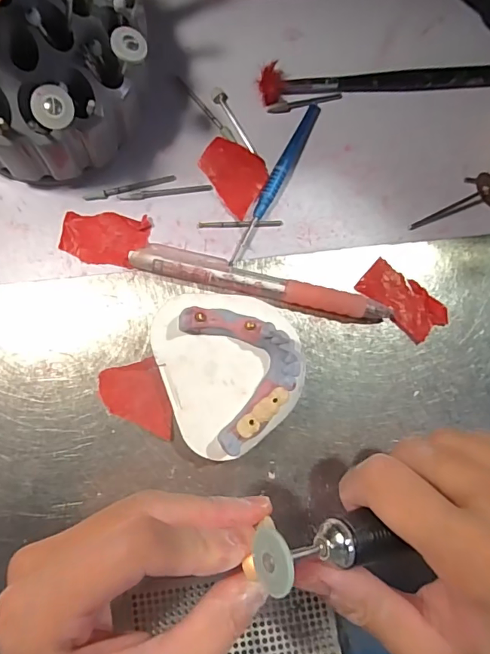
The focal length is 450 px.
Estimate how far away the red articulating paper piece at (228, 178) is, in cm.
23.6
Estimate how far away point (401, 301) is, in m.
0.234
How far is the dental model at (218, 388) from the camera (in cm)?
21.5
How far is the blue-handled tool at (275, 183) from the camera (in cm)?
23.6
